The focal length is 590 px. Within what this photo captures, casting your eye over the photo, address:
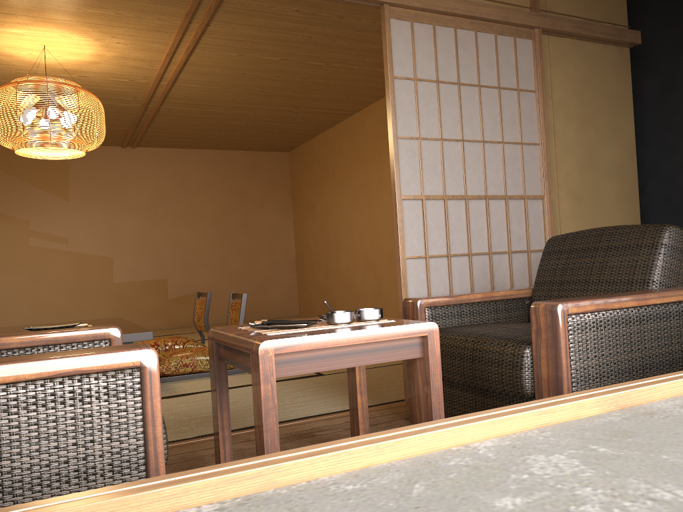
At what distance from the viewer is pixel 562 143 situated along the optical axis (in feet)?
11.2

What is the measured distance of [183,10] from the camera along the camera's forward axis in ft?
13.2

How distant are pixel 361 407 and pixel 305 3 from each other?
3038mm

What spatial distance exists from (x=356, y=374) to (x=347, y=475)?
1.27m

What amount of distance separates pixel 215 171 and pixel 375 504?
8.15 metres

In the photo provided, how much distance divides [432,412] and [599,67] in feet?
9.26

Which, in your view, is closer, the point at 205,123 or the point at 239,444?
the point at 239,444

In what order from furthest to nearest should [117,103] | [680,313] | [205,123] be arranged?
[205,123] > [117,103] > [680,313]

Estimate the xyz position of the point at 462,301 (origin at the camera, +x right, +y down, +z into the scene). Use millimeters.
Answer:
(512, 143, 2499)

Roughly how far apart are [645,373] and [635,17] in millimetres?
3095

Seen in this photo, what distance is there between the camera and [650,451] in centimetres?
85

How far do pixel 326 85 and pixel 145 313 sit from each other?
410 cm

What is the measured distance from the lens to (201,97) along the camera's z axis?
5.99m

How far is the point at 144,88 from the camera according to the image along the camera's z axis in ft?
18.4

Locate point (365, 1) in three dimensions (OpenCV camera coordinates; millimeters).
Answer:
(116, -1274, 2828)

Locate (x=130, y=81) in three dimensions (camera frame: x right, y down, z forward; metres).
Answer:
(-1.93, -1.70, 5.40)

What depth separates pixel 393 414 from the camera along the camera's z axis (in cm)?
266

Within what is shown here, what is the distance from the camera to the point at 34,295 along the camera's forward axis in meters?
7.43

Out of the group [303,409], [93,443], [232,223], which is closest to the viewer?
[93,443]

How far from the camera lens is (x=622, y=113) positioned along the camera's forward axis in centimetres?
365

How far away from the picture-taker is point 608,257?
91.7 inches

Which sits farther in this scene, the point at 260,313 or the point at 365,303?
the point at 260,313

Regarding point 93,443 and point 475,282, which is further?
point 475,282
